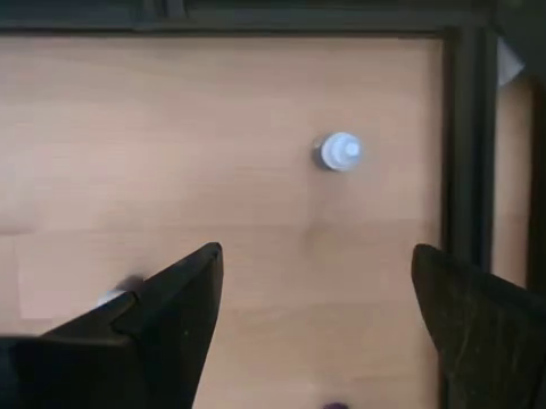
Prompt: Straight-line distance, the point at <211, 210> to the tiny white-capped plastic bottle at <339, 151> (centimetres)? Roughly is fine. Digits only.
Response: 8

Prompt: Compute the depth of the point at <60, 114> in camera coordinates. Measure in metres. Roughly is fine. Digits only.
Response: 0.19

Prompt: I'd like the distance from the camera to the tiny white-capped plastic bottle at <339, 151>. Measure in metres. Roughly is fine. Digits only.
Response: 0.17

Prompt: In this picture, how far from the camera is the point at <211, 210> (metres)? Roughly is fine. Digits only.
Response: 0.20

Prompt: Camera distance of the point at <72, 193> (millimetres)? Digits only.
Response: 195

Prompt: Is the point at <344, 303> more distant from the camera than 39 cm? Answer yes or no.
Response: no

